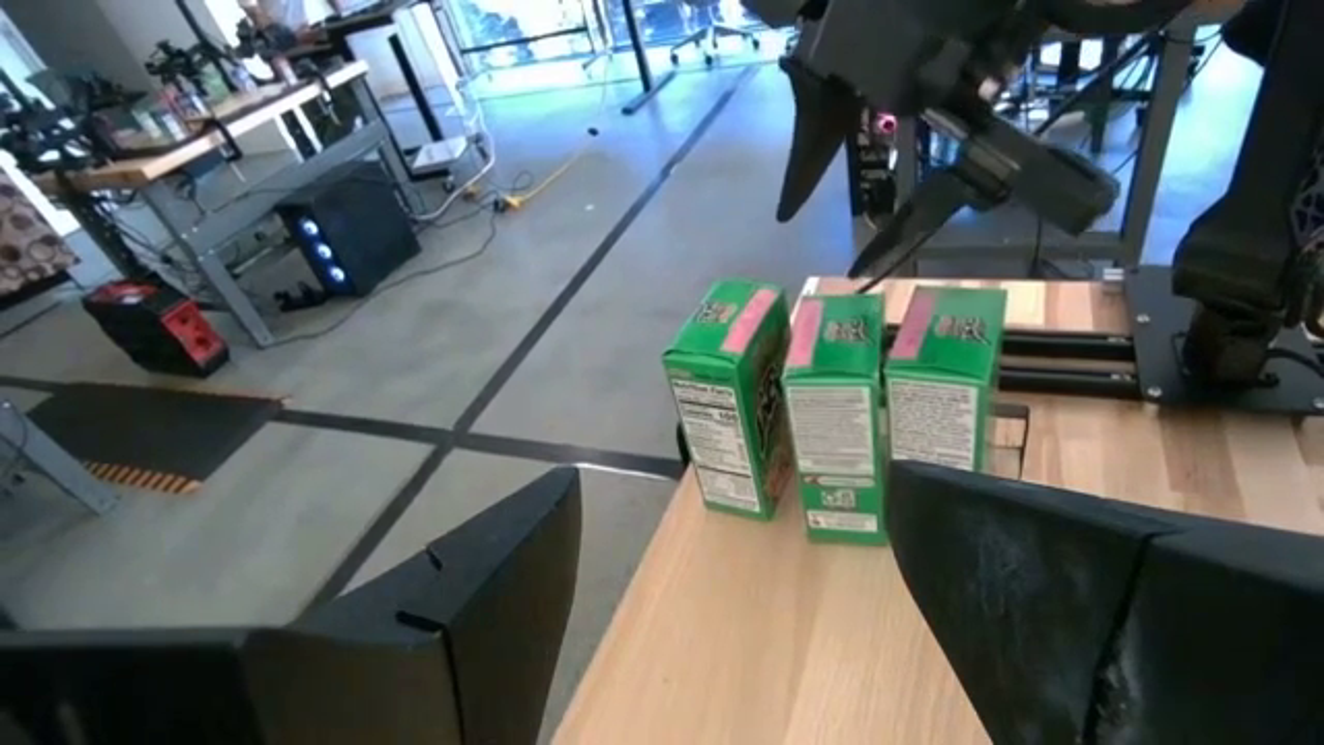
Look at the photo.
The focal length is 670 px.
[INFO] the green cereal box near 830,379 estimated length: 13 cm
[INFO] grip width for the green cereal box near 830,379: 4 cm
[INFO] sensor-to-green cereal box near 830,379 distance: 30 cm
